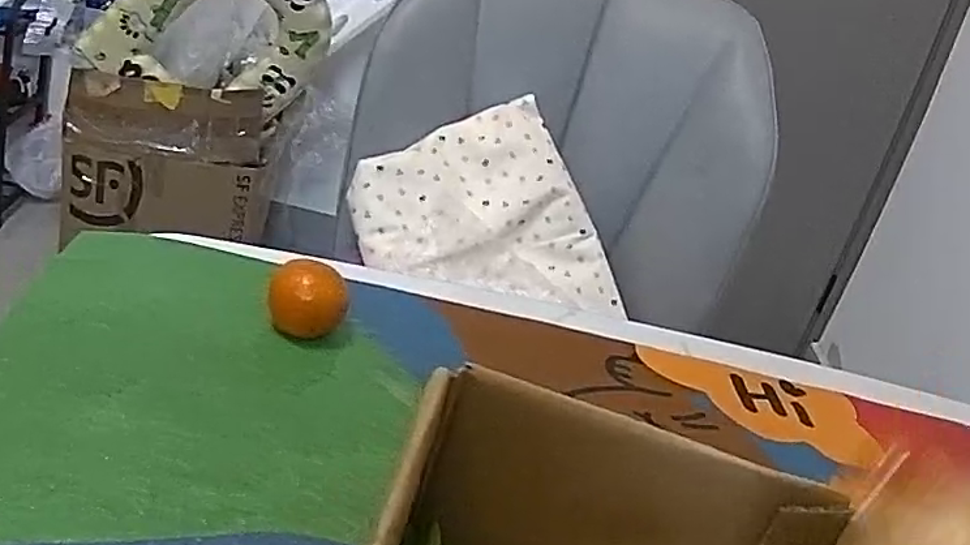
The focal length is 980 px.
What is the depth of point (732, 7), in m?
1.08
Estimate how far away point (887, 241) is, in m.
2.04
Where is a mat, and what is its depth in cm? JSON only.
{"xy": [134, 410], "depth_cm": 41.3}
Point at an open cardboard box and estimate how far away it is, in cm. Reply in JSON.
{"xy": [617, 488], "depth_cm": 33.2}
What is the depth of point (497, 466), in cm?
33.2
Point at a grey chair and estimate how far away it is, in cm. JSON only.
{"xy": [591, 97], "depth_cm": 110.2}
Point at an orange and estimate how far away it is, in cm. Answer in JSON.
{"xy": [307, 299], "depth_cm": 48.8}
